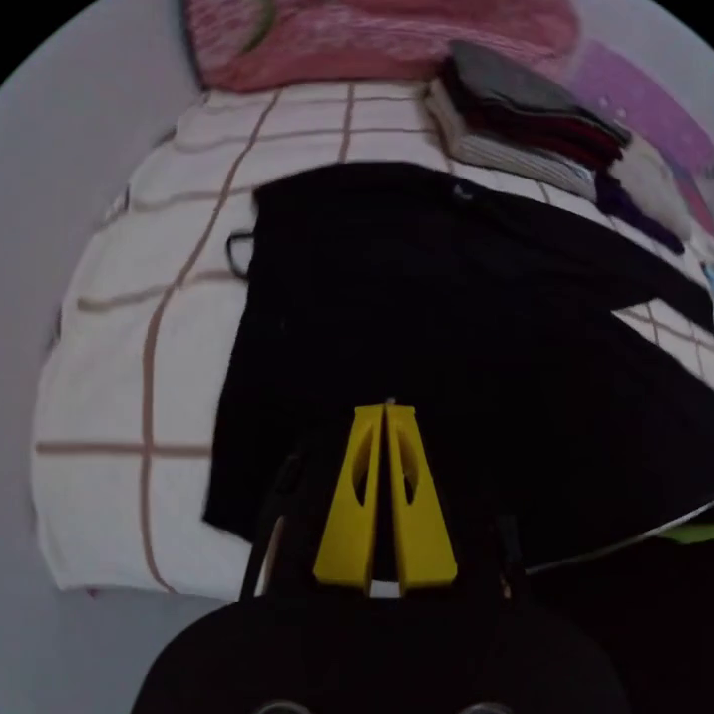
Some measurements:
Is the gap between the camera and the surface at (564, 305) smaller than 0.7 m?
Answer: Yes
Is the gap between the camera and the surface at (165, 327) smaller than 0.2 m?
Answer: No
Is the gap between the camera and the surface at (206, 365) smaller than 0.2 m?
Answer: No
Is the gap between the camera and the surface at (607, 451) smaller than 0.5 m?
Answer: Yes
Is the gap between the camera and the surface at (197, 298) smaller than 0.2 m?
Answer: No
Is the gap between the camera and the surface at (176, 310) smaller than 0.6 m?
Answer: Yes
